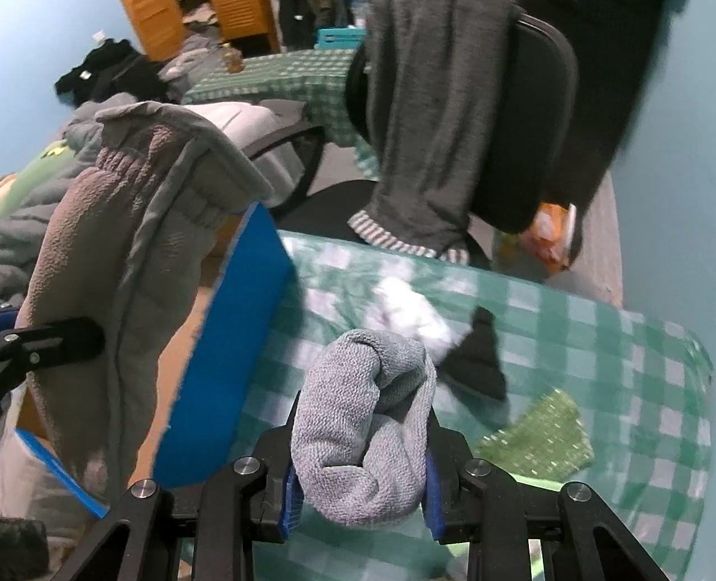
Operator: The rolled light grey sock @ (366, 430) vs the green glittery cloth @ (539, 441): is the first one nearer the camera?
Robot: yes
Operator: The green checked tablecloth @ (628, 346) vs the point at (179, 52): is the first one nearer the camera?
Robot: yes
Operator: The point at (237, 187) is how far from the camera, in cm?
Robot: roughly 12.5 centimeters
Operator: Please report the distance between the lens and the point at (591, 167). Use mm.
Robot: roughly 829 millimeters
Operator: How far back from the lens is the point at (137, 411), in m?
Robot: roughly 0.127 meters
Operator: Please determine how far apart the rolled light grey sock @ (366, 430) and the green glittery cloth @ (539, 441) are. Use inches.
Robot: roughly 9.6 inches
